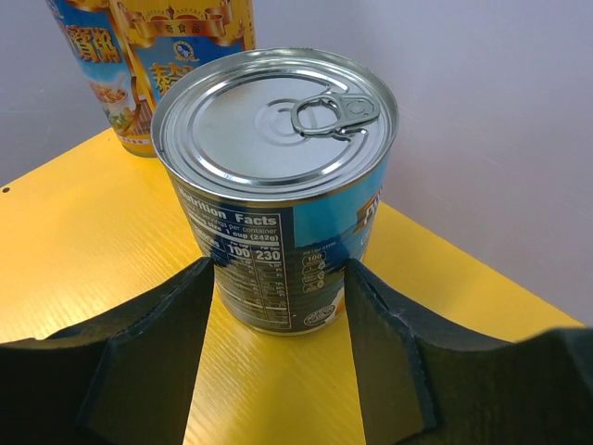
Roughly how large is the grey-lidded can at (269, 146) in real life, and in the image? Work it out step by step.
Actual size ≈ 12.4 cm
Edges: (228, 309), (294, 49)
Size in pixels = sqrt((294 - 228)^2 + (309 - 49)^2) = 268 px
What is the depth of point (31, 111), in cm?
58.6
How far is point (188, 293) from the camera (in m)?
0.115
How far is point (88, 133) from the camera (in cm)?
67.0
